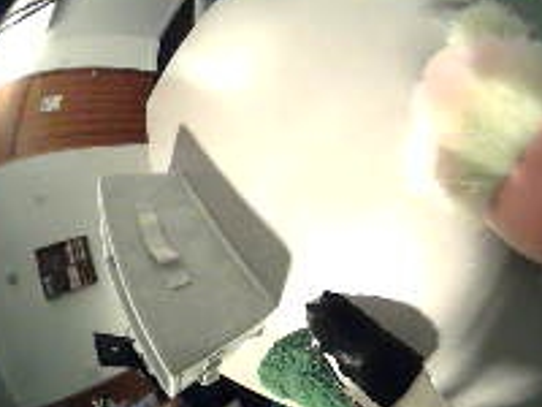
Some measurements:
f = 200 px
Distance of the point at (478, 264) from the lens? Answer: Approximately 4.0 inches
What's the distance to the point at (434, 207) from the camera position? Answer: Approximately 5.0 inches
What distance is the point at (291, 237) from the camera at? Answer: Approximately 9.0 inches
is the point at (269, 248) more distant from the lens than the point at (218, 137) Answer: No
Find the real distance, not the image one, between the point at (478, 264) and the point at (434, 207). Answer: Approximately 2.3 inches
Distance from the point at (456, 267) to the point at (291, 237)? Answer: Approximately 6.6 inches
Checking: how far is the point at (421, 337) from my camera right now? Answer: Approximately 5.1 inches
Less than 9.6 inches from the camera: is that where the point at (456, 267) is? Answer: Yes
